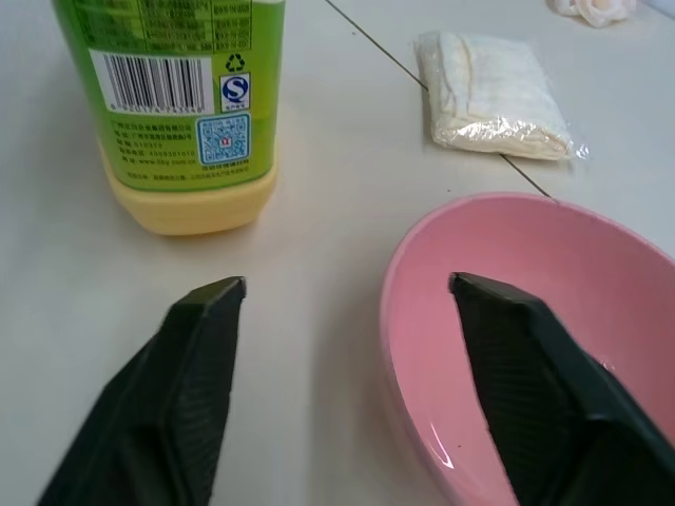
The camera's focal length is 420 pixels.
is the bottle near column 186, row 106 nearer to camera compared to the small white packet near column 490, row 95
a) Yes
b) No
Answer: a
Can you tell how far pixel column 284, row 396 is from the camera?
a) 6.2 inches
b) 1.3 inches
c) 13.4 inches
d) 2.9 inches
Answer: a
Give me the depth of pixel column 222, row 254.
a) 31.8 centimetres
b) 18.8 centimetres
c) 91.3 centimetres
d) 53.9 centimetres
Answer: b
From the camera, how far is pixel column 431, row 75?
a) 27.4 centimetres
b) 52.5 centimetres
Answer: a
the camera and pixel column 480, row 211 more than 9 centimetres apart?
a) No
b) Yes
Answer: b
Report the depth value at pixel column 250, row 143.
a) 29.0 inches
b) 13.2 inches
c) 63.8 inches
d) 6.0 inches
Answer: d
